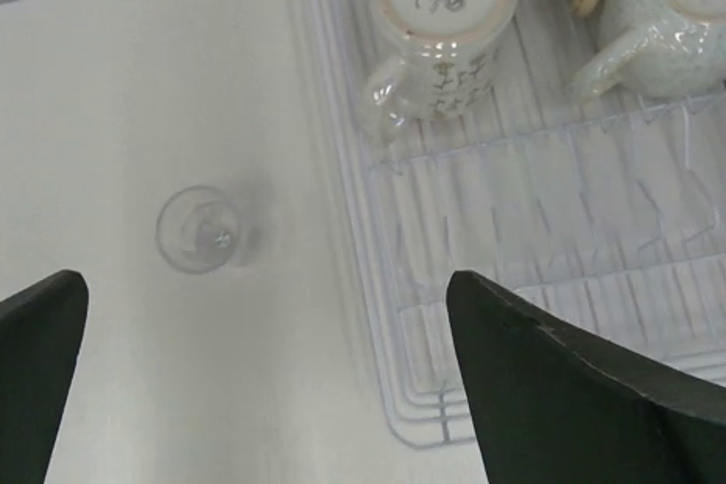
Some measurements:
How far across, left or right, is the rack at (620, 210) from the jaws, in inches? Right 10.1 inches.
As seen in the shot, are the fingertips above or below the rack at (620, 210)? Below.
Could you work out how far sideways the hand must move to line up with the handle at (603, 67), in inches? Right 8.3 inches.
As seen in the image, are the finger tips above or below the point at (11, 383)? Above.
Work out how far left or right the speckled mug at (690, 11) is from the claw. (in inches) Right 9.8 inches.
